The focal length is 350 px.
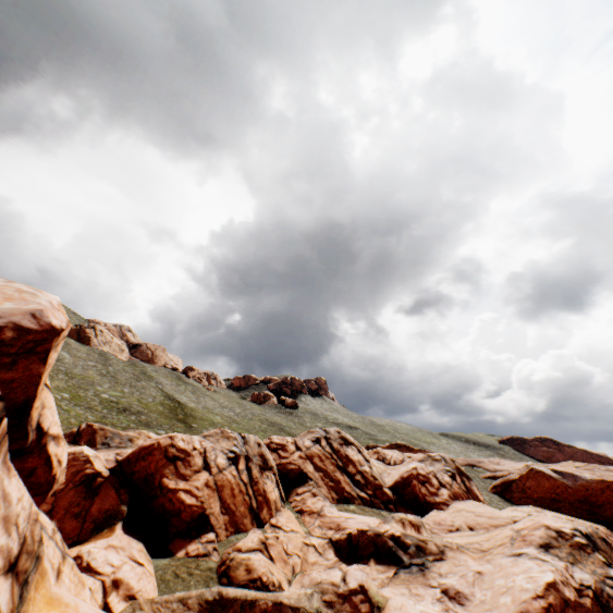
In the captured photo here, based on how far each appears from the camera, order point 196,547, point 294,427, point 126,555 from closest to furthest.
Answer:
point 126,555
point 196,547
point 294,427

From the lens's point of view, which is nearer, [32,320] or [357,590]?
[32,320]

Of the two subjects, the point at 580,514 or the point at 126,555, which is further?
the point at 580,514

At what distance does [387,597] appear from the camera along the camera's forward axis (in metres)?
21.6

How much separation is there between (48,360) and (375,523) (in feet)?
92.2

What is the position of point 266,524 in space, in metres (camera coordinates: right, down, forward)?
(-3.46, 18.54, 29.94)

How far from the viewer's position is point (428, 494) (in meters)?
41.9

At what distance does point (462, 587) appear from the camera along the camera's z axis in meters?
22.4

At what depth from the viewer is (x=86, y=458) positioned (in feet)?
84.3

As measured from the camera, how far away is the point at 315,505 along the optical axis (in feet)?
113

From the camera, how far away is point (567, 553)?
23.0 metres

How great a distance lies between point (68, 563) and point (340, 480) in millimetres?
30334

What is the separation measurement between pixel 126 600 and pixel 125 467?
10.00 metres

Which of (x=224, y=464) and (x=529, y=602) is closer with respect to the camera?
(x=529, y=602)

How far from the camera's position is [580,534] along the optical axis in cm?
2475

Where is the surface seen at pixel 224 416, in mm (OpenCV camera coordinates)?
(-15320, 20620, 65149)

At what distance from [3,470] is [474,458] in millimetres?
82832

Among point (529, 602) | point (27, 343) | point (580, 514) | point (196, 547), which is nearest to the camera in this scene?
point (27, 343)

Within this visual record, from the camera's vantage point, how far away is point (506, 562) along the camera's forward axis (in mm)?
23054

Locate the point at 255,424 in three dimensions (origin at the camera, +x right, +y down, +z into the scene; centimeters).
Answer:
(-998, 2282, 6763)

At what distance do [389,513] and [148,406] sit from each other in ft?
128

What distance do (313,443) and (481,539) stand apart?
20421 mm

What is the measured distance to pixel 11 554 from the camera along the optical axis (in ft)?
27.3
